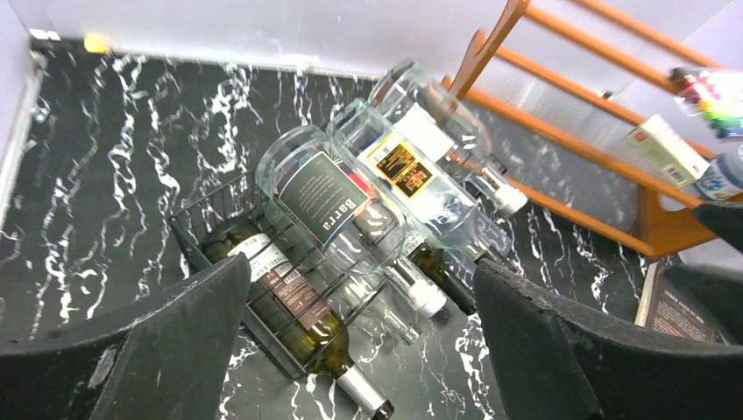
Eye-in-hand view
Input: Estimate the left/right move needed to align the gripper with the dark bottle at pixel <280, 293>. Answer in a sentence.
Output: I need to move sideways to line up with the dark bottle at pixel <280, 293>, and the move is 3.5 inches left.
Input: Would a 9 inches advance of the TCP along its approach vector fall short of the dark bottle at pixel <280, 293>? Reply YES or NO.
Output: NO.
